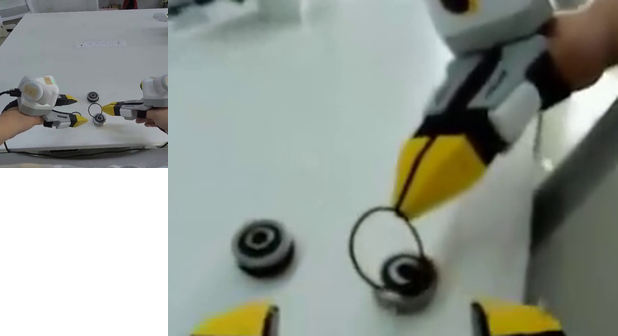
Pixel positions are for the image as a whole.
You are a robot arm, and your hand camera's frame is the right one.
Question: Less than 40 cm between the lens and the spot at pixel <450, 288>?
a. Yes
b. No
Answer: a

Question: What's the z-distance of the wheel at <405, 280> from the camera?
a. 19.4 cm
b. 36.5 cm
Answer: a

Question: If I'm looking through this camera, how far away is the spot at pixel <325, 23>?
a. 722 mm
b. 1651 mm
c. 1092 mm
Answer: a

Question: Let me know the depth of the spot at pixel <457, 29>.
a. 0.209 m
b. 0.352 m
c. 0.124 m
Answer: a

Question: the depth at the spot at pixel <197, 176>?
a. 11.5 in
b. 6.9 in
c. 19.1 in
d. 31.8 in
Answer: a

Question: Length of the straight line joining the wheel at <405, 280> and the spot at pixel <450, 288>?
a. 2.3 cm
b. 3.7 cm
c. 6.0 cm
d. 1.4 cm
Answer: b

